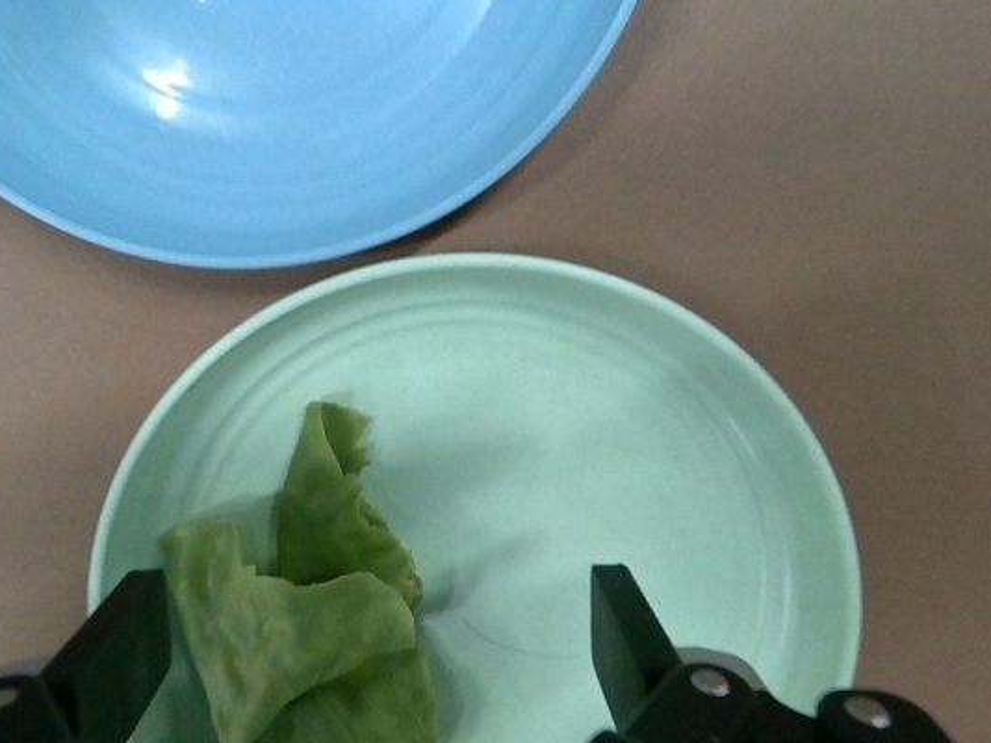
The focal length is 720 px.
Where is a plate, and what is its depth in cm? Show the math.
Location: (566, 424)
Opposite edges: (189, 369), (854, 656)
Size in pixels = sqrt((854 - 189)^2 + (656 - 369)^2) = 724 px
Physical size ≈ 17.9 cm
Distance from the camera = focal length * physical size / size in pixels = 720 * 17.9 / 724 = 17.8 cm
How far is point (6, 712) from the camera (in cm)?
10.0
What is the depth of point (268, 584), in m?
0.17
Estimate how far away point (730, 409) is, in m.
0.18
